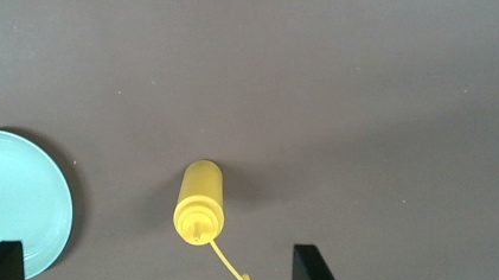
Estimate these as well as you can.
Operator: If I wanted my jaws lined up with the yellow squeeze bottle seen at 198,212, how far would I slide sideways?
Robot: 1.9 cm right
Operator: From the camera, how far is the yellow squeeze bottle seen at 198,212?
Robot: 42.0 cm
